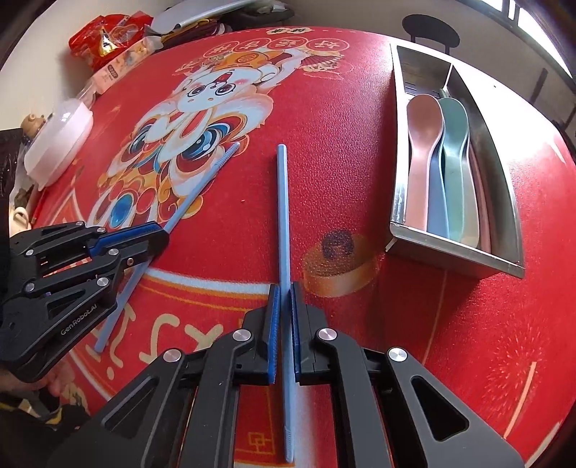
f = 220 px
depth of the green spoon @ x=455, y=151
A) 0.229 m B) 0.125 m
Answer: B
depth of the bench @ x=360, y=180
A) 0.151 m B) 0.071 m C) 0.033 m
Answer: A
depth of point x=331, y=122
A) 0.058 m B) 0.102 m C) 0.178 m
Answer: C
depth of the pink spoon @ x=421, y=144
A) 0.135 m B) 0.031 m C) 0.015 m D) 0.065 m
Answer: A
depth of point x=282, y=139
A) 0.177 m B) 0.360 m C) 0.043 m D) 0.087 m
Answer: A
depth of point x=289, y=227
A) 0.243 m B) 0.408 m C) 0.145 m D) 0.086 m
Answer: C
